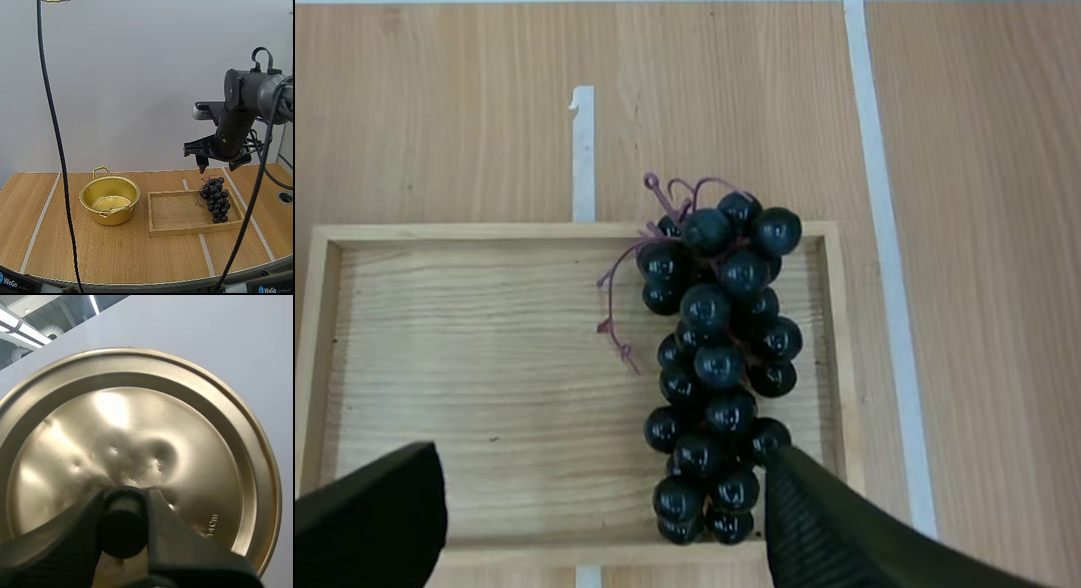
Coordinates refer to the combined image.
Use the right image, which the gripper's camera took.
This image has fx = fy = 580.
- Estimate the real-world distance between the wooden tray near (473, 366) and the spot at (358, 362).
- 62 millimeters
- Depth reading at the wooden tray near (473, 366)?
- 307 millimeters
- 500 millimeters — is the spot at (356, 436) closer than that to the camera? (yes/no)
- yes
- Please determine how far apart the spot at (337, 573) and the spot at (957, 211) are.
- 370 millimeters
- Estimate how far from the lens the spot at (337, 573) is.
- 78 millimeters
- How far is the spot at (1006, 371) from the spot at (356, 436)?
- 360 millimeters
